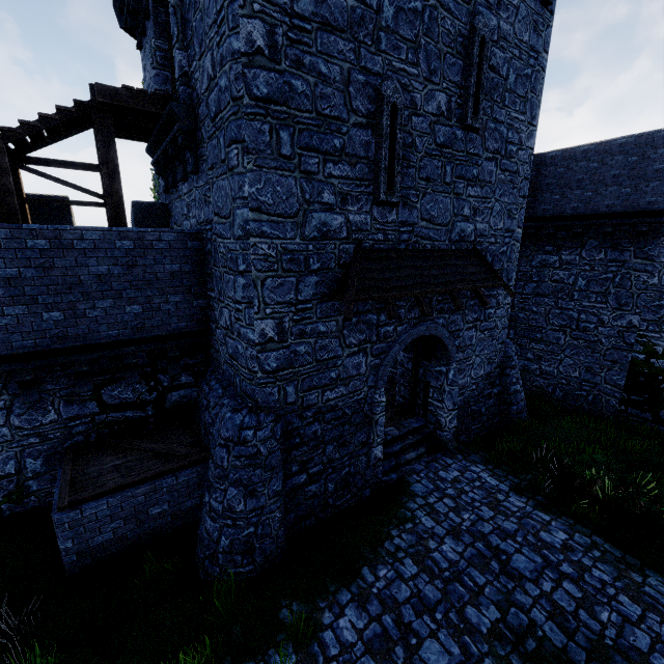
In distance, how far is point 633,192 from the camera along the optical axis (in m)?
11.7

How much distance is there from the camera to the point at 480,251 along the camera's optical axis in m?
10.1

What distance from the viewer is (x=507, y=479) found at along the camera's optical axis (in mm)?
9602

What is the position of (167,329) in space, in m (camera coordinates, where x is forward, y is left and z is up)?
(8.47, 4.19, 0.07)

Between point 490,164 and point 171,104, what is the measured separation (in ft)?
27.3

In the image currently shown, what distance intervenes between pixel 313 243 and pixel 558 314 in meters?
13.0

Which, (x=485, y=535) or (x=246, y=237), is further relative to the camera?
(x=485, y=535)

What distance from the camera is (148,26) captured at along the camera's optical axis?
1026 cm

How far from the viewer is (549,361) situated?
1523 centimetres

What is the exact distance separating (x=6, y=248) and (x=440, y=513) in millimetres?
11065

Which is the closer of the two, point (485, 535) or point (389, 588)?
point (389, 588)

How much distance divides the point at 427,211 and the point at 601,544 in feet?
28.3

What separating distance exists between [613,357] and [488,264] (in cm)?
799

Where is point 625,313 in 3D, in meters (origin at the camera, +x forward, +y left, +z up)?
(12.77, -11.27, 0.70)

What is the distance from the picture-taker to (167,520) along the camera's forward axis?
24.9 ft

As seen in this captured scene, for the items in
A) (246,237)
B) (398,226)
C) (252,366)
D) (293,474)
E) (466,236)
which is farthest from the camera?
(466,236)

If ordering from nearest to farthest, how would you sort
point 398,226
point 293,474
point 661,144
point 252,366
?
point 252,366
point 293,474
point 398,226
point 661,144

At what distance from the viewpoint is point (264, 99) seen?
568 centimetres

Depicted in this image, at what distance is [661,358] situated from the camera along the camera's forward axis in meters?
12.1

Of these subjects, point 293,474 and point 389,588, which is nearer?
point 389,588

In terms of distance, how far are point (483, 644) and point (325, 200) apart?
8423 mm

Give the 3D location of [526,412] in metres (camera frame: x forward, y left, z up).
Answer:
(12.96, -7.59, -3.14)

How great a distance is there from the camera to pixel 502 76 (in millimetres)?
8984
